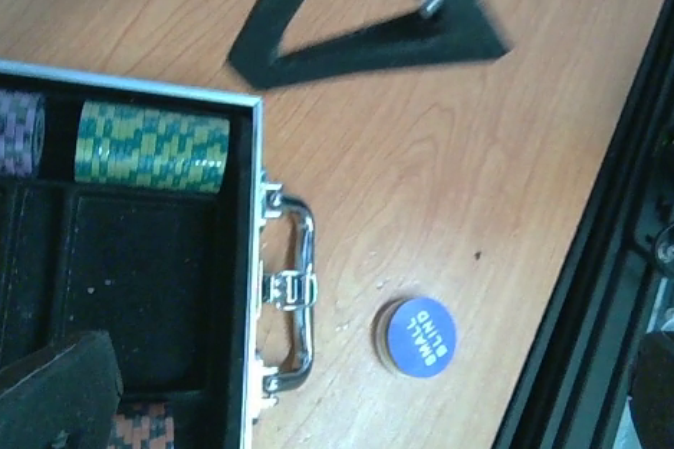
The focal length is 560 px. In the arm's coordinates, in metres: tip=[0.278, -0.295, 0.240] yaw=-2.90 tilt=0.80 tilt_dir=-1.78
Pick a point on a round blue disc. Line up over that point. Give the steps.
Round blue disc: at (421, 327)
Where the gripper would land: (196, 334)
Offset right in the image ≈ 0.130 m
Offset up in the image ≈ 0.003 m
Image right, in the arm's axes = (cos(yaw), sin(yaw)) = (cos(-2.90), sin(-2.90)) = (-0.971, -0.239)
Image up, in the arm's axes = (-sin(yaw), cos(yaw)) = (0.239, -0.971)
Move = offset right × image right + offset up × image up = 0.130 × (-0.971, -0.239) + 0.003 × (0.239, -0.971) = (-0.126, -0.034) m
Target = tip + move = (0.278, -0.295) + (-0.126, -0.034) = (0.152, -0.329) m
Distance to move = √((-0.126)² + (-0.034)²) = 0.131 m
Lined up already (within 0.02 m)? 0.131 ≥ 0.02, so no
